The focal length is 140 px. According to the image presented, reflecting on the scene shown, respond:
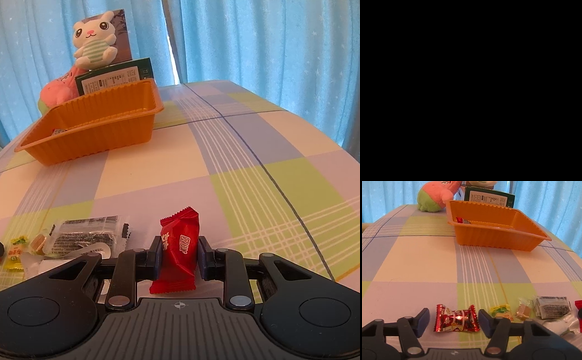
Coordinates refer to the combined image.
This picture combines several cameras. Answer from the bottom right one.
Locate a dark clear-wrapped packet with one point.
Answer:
(552, 307)

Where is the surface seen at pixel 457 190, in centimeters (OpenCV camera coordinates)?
(-5.3, -36.3, 53.4)

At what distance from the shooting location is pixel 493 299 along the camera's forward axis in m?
0.203

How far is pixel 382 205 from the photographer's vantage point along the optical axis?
0.843m

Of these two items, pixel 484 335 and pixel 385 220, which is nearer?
pixel 484 335

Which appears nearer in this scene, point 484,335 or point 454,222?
point 484,335

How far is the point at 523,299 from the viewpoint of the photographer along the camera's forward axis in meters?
0.212

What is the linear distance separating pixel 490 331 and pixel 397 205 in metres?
1.069

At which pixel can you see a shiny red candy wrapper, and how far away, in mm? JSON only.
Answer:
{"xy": [456, 321], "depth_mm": 144}

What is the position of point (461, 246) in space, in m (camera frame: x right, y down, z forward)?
(-0.025, -0.056, 0.311)

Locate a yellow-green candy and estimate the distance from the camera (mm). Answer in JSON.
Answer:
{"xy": [501, 312], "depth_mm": 173}

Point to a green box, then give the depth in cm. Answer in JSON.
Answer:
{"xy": [489, 197], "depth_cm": 46.0}

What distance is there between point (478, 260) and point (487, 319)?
18.3 cm

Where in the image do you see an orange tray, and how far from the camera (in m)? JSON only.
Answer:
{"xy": [496, 236], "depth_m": 0.297}

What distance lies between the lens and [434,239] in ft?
1.052

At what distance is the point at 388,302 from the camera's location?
16.0 centimetres

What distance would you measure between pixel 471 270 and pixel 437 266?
6.1 centimetres

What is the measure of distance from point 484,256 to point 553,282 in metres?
0.170

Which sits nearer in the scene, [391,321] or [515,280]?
[391,321]

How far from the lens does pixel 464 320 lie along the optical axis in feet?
0.481

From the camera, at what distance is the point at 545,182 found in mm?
625

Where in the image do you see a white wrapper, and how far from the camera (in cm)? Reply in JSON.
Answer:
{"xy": [558, 323], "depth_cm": 15.4}

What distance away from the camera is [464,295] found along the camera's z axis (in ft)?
0.655
